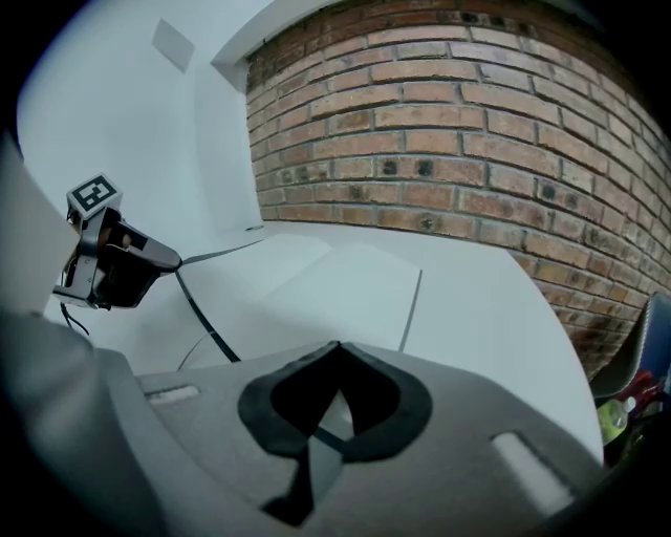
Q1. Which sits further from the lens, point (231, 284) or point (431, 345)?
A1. Point (231, 284).

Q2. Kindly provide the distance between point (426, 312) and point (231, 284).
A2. 26 centimeters.

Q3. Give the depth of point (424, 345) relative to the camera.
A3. 12 centimeters.

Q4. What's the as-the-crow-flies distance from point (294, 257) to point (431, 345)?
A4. 24 centimeters.

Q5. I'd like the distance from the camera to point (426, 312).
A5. 15 centimeters.

